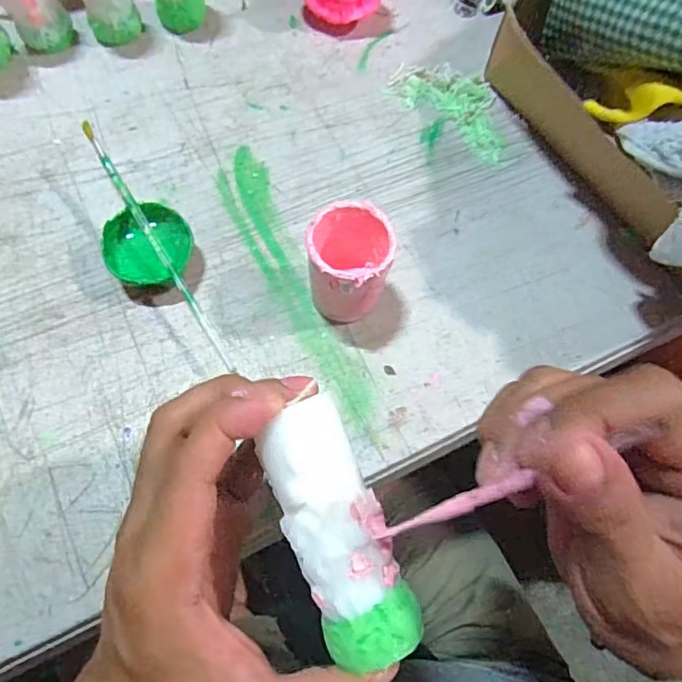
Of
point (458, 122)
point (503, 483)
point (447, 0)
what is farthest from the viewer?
point (447, 0)

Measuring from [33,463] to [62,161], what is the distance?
22.0cm

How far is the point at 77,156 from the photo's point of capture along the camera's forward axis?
393 millimetres

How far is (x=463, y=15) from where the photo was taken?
48.5cm

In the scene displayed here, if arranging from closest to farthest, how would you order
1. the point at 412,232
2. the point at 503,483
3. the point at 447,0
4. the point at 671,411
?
the point at 671,411
the point at 503,483
the point at 412,232
the point at 447,0

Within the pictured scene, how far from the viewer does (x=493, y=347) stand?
344 millimetres

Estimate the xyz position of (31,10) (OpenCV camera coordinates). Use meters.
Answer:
(-0.231, -0.246, 0.401)

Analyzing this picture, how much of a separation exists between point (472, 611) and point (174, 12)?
55.5 centimetres

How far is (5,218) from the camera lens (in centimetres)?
36.5

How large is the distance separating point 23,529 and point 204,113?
1.017 feet

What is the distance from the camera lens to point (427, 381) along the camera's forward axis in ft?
1.10

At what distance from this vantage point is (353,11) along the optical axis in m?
0.45

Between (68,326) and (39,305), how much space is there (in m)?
0.03

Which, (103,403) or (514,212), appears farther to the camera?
(514,212)

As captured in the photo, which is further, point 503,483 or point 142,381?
point 142,381

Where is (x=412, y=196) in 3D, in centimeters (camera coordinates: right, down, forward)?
(5.2, -10.5, 39.2)

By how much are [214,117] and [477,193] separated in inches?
8.17

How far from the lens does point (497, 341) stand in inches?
13.64

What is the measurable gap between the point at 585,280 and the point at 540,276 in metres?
0.03

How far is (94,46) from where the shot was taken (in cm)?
44.2

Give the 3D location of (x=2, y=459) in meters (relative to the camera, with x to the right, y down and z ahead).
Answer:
(-0.188, 0.066, 0.299)

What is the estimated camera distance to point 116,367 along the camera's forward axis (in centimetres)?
32.6

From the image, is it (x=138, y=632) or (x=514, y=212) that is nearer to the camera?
(x=138, y=632)
